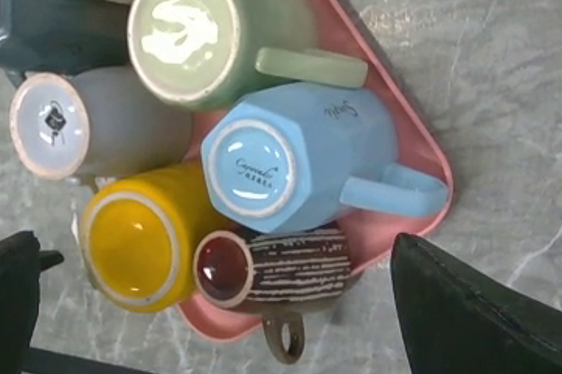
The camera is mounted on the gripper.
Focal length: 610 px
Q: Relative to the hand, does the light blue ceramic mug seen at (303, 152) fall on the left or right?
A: right
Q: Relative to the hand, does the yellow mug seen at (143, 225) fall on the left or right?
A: left
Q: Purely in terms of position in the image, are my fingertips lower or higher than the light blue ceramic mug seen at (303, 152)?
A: lower
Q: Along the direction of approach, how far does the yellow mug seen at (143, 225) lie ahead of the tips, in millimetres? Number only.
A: 124
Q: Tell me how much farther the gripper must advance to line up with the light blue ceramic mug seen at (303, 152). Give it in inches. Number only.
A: 4.1
